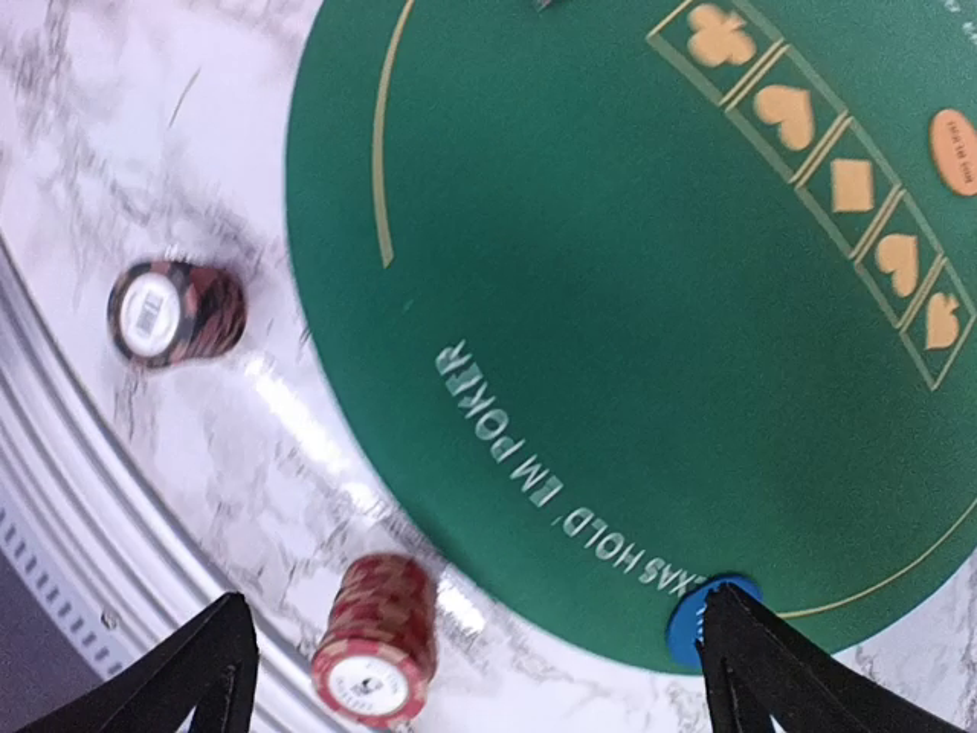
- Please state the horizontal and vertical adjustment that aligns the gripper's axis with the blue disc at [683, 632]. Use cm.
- 9.2 cm right, 11.0 cm down
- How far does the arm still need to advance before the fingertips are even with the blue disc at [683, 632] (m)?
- ~0.067 m
